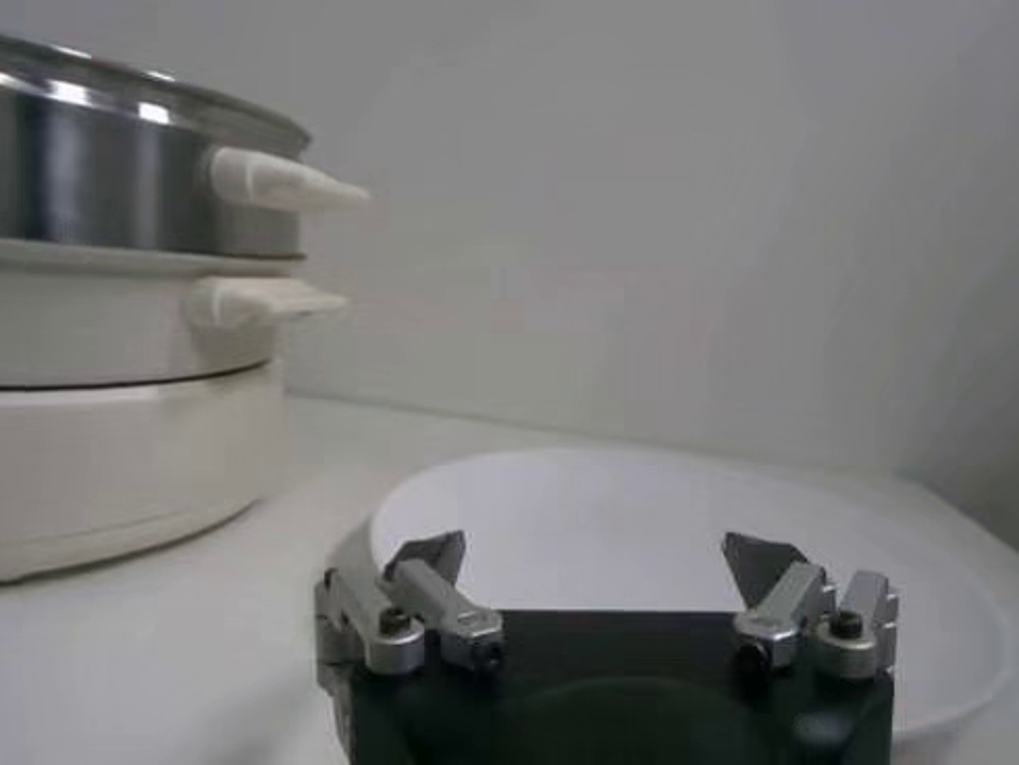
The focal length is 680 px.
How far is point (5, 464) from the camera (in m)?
0.270
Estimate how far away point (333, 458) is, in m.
0.514
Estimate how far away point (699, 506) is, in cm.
46.9
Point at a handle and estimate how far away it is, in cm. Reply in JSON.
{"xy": [258, 179], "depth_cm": 31.2}
